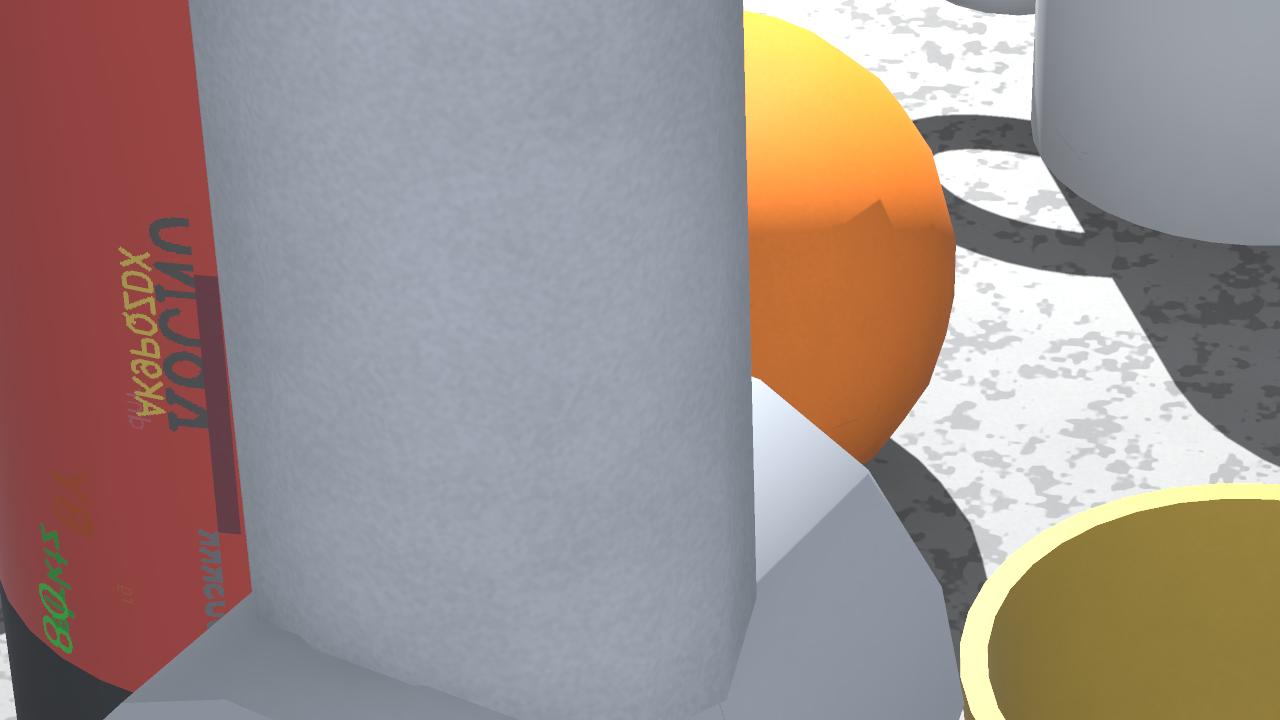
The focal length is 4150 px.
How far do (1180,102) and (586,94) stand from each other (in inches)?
15.02

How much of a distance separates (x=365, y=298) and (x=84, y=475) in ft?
0.668

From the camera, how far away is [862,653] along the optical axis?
1.263ft

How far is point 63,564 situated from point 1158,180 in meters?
0.237

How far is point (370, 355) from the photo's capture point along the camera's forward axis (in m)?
0.339

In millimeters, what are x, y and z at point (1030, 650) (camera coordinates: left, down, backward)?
(-44, 33, -467)

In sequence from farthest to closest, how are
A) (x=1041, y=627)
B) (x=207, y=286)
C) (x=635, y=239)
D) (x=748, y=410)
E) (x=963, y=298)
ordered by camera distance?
(x=963, y=298), (x=207, y=286), (x=1041, y=627), (x=748, y=410), (x=635, y=239)

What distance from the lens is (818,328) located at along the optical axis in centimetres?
60.2

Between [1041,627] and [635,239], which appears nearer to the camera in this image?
[635,239]

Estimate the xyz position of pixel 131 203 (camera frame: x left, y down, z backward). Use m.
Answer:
(0.062, -0.019, -0.503)

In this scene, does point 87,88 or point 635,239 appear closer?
point 635,239

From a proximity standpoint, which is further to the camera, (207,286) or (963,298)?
(963,298)

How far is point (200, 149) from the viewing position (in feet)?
1.629

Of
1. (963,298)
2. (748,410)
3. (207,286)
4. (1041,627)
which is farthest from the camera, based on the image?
(963,298)

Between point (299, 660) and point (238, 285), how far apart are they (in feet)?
0.115

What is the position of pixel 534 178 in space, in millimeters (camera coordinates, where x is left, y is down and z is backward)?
(8, -14, -329)

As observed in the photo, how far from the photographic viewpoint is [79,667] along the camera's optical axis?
555 millimetres

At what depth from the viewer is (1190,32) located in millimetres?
688

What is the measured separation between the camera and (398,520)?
13.69 inches

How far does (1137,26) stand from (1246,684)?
0.751ft

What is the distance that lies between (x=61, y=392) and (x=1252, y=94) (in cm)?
24.5

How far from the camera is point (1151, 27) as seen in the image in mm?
691

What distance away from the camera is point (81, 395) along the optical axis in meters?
0.525
